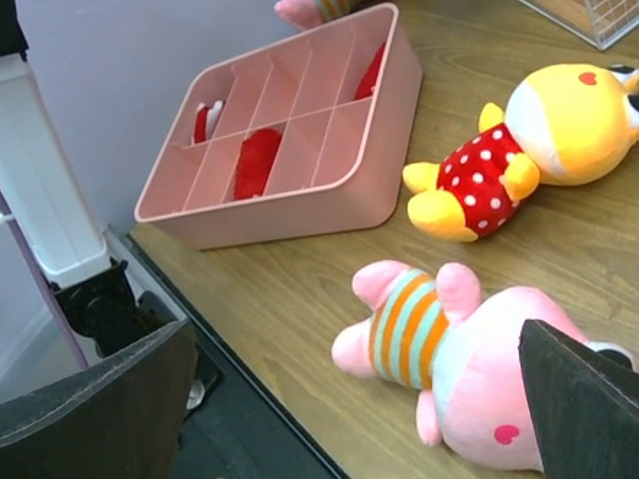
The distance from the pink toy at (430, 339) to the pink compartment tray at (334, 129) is 267 mm.
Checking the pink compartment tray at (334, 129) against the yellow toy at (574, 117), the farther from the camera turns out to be the pink compartment tray.
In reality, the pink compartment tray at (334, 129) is 331 mm wide.
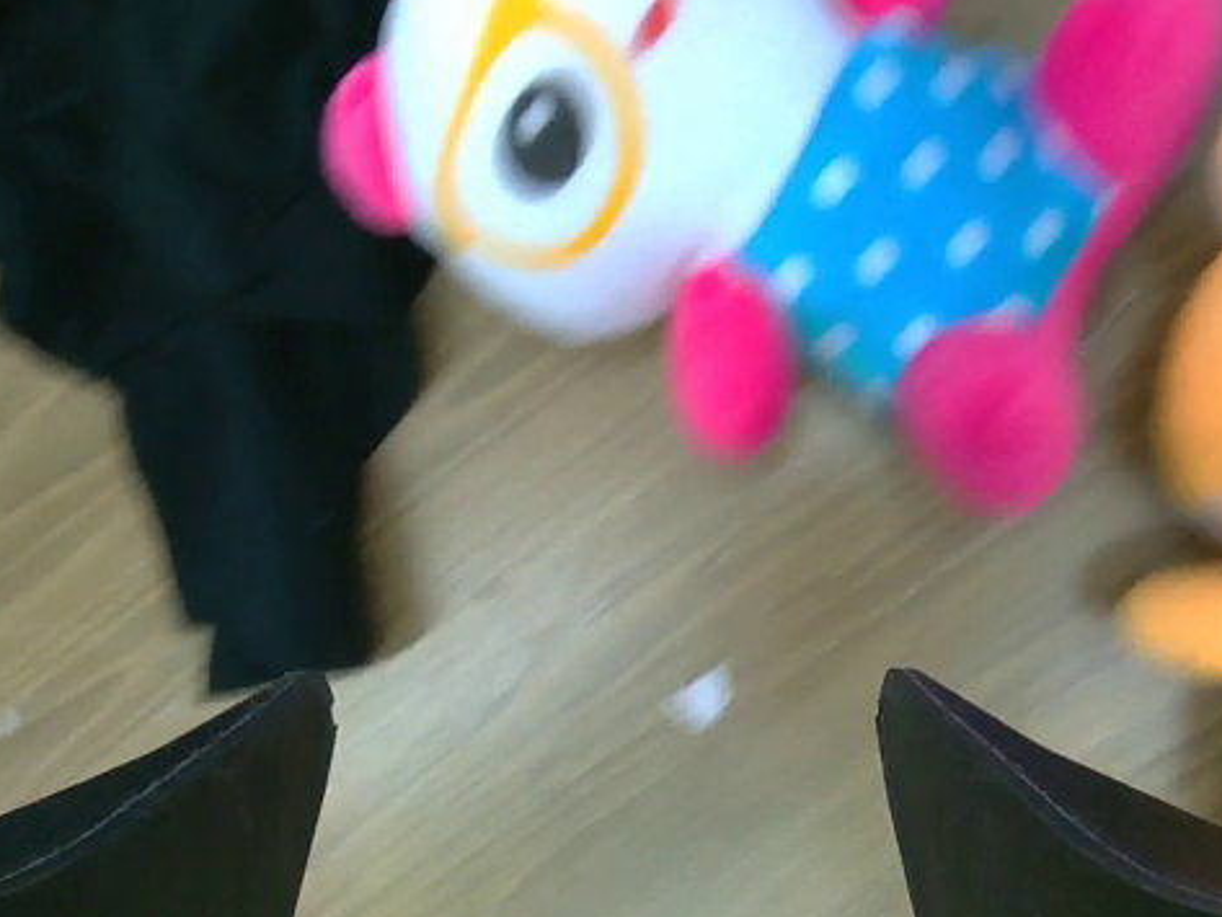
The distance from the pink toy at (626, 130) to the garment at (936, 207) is 67 mm.
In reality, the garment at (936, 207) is 61 mm wide.
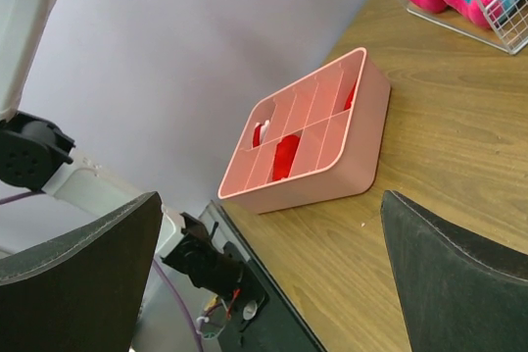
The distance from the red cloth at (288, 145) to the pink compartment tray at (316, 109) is 84 mm.
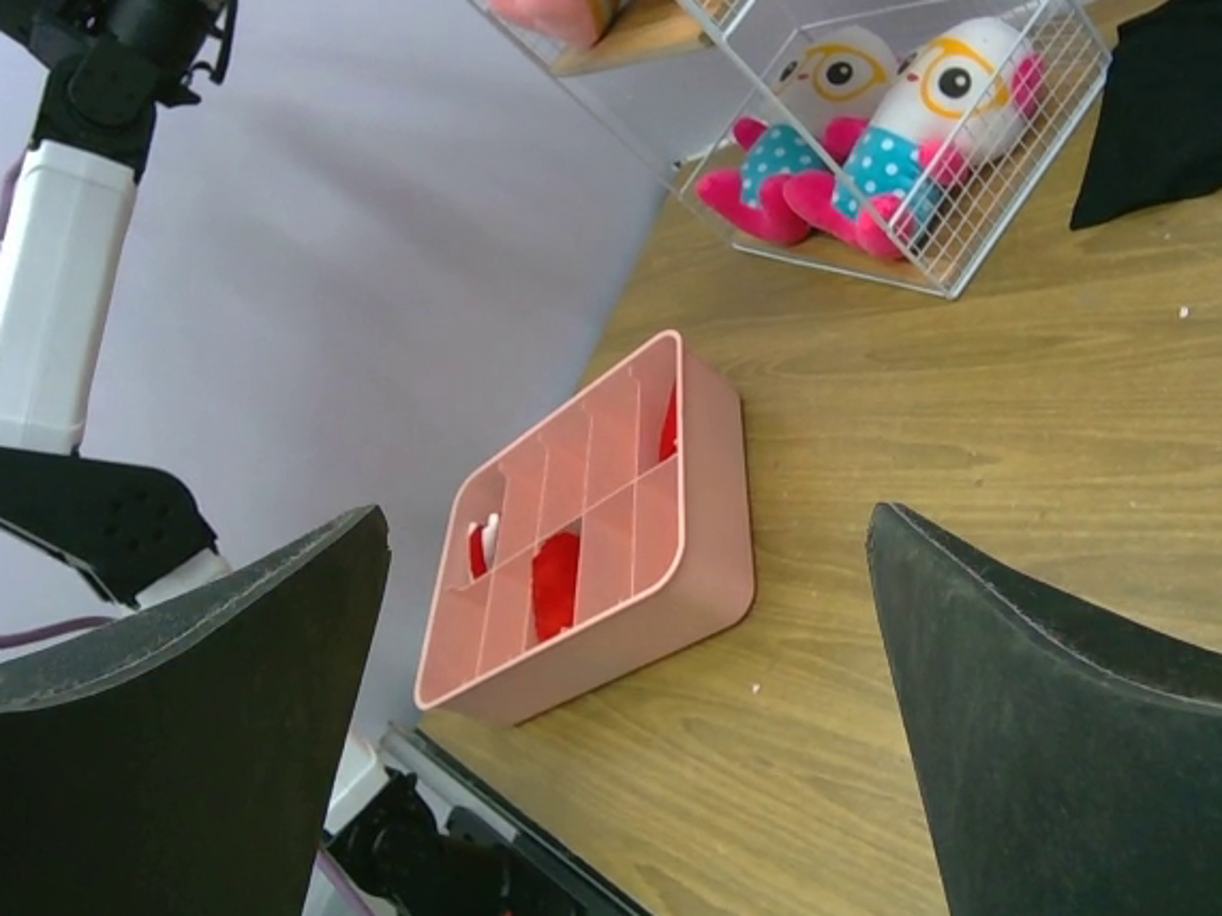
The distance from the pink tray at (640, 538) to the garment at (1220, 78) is 460 mm.
